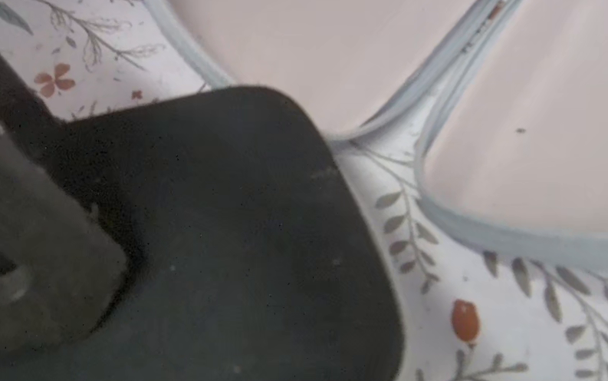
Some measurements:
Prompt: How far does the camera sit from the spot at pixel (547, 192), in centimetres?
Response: 14

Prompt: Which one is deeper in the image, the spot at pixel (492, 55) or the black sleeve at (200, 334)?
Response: spot at pixel (492, 55)

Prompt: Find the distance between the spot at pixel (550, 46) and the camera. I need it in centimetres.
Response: 17

